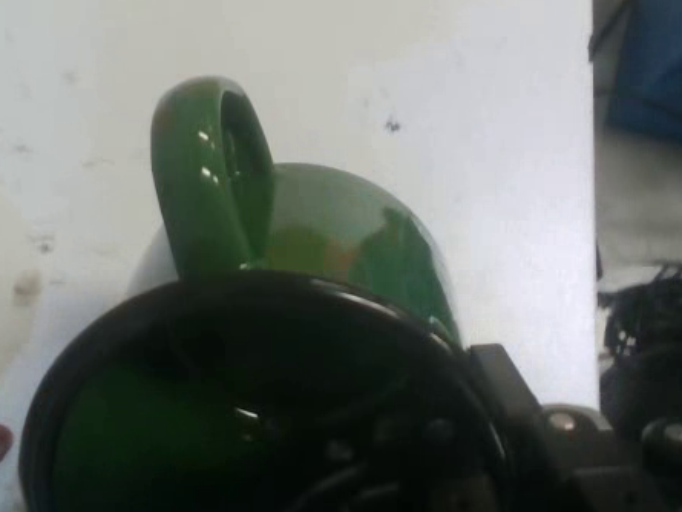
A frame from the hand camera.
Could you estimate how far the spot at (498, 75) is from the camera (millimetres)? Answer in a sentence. Along the camera's viewing axis, the spot at (498, 75) is 407 mm out.
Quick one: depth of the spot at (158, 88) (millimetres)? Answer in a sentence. The estimated depth of the spot at (158, 88) from the camera is 395 mm.
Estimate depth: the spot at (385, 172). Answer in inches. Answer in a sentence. The camera sees the spot at (385, 172) at a depth of 15.6 in.
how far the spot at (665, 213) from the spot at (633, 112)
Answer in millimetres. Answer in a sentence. The segment joining the spot at (665, 213) and the spot at (633, 112) has a length of 111 mm.
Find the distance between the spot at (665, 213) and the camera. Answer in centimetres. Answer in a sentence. In this image, the depth of the spot at (665, 213) is roughly 97.4 cm.
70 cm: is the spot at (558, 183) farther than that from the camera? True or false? false
